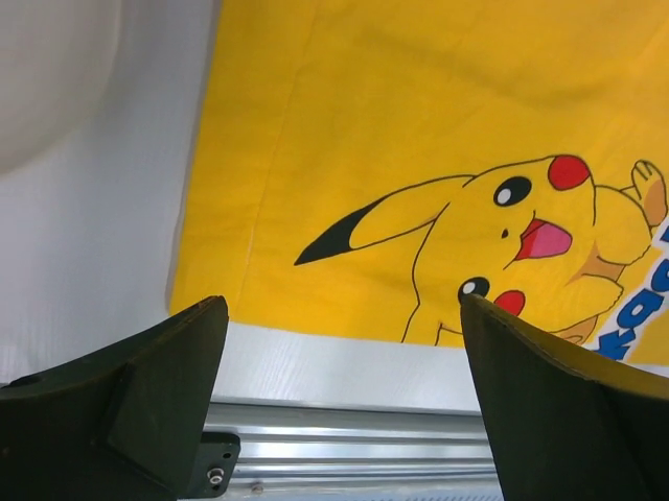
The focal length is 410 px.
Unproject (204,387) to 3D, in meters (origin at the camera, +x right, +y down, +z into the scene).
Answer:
(-0.042, 0.042, 0.126)

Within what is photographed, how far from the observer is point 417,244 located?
291mm

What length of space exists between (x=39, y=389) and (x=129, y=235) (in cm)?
18.8

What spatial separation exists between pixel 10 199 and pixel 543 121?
12.52 inches

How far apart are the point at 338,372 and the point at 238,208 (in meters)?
0.165

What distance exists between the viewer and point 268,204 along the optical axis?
247 millimetres

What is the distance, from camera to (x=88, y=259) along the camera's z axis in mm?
236

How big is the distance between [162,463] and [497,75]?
0.843 feet

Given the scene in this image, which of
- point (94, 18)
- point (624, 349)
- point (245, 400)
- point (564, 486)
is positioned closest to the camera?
point (564, 486)

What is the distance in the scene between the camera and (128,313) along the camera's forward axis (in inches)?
10.20

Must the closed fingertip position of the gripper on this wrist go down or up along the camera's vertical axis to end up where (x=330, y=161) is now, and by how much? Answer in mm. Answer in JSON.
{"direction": "up", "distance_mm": 73}

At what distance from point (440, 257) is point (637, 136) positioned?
0.553ft

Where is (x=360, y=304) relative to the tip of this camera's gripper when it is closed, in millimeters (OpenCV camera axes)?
(14, 20, 154)

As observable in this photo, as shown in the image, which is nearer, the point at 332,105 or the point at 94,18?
the point at 94,18

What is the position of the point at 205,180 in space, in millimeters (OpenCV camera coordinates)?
(-76, -40, 231)

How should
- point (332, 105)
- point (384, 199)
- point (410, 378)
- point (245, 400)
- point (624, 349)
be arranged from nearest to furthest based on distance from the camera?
1. point (332, 105)
2. point (384, 199)
3. point (245, 400)
4. point (410, 378)
5. point (624, 349)

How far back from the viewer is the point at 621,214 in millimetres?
330

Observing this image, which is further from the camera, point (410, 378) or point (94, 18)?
point (410, 378)

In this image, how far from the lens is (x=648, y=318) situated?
411 mm

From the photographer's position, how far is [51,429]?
61 millimetres

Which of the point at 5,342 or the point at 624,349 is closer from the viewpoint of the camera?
the point at 5,342

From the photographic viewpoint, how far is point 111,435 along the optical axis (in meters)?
0.077

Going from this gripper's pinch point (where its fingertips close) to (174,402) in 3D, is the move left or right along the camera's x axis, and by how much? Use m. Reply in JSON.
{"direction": "left", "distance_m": 0.043}

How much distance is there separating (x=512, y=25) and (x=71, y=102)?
0.792ft

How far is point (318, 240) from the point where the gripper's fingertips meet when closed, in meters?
0.123

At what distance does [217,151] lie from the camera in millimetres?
226

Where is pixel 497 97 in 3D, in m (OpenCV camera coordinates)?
(0.098, -0.096, 0.253)
